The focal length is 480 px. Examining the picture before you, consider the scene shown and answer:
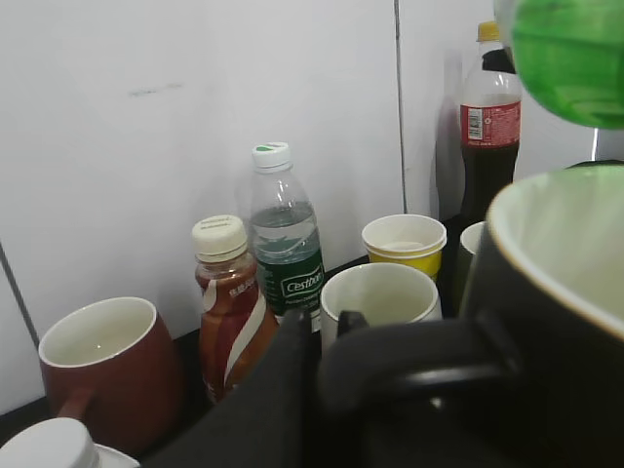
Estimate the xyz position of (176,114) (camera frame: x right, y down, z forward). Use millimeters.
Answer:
(-112, -85, 397)

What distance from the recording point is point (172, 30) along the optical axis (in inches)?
14.88

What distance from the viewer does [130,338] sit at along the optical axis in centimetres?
35.6

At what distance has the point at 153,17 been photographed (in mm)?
369

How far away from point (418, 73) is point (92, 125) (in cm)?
33.4

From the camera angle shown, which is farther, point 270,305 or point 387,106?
point 387,106

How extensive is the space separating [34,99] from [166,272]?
0.170m

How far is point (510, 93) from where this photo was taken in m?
0.500

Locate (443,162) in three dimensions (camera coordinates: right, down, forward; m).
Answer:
(0.157, -0.067, 0.579)

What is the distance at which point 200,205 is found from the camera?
0.429 metres

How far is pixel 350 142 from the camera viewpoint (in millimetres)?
499

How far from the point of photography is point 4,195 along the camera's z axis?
0.348 m

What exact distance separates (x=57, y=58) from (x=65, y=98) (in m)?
0.028

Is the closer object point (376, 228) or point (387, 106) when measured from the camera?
point (376, 228)

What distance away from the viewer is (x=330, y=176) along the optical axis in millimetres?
496

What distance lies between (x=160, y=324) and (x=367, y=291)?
15.0 centimetres

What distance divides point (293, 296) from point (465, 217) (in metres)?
0.281

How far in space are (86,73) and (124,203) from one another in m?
0.102

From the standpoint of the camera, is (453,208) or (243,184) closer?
(243,184)

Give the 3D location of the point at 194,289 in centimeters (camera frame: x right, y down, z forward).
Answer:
(-10.9, 6.6, 44.5)

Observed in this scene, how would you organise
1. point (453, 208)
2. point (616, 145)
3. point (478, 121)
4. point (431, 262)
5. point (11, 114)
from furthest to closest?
point (616, 145) > point (453, 208) > point (478, 121) > point (431, 262) > point (11, 114)

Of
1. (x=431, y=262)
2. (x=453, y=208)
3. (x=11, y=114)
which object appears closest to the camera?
(x=11, y=114)

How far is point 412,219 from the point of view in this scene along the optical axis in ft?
1.434
